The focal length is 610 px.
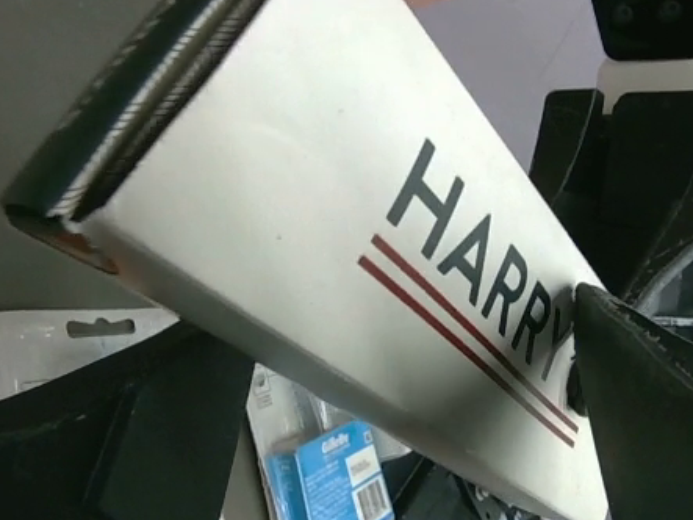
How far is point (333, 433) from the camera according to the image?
0.392 m

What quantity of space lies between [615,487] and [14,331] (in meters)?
0.259

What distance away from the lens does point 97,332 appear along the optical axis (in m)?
0.312

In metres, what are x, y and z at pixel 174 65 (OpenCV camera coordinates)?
(-0.019, -0.022, 0.069)

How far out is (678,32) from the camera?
0.208m

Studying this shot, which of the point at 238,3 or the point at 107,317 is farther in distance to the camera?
the point at 107,317

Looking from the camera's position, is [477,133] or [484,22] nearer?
[477,133]

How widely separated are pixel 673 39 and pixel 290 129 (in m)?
0.197

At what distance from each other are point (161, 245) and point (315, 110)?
27 millimetres

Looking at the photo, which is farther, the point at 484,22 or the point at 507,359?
the point at 484,22

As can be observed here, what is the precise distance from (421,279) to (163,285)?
0.042 m

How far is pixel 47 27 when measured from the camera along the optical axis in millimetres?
347

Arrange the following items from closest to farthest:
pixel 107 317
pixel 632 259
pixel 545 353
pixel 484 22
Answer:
1. pixel 545 353
2. pixel 632 259
3. pixel 107 317
4. pixel 484 22

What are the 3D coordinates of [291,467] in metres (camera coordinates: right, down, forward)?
(-0.030, 0.117, 0.358)

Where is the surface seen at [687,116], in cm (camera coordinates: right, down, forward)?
(11.8, -5.0, 19.8)

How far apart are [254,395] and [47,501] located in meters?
0.310

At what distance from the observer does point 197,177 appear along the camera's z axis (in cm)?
7.0

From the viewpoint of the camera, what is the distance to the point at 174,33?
0.070m

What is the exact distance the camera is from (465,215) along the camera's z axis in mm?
105

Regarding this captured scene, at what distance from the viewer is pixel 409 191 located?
0.095 m

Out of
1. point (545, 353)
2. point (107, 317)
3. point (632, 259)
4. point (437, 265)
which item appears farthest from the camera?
point (107, 317)

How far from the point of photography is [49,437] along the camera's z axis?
6.9 centimetres

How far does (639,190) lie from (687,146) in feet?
0.071
